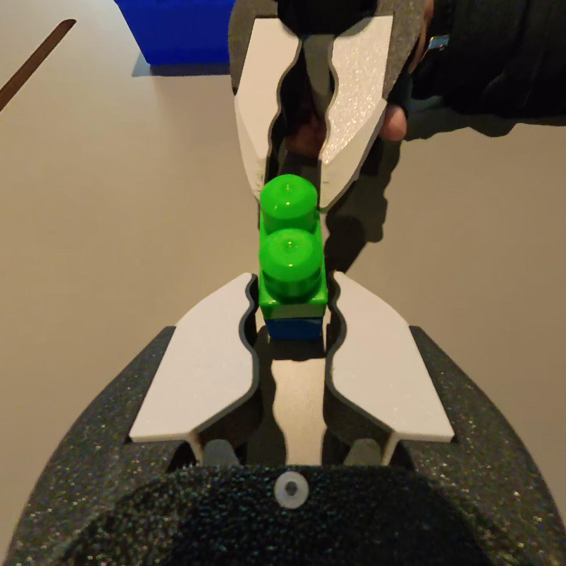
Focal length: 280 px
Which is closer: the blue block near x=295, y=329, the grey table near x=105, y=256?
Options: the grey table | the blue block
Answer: the blue block
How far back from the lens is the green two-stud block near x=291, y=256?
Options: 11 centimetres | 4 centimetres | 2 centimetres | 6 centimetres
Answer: 11 centimetres
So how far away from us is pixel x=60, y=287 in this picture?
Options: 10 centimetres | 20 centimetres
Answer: 20 centimetres
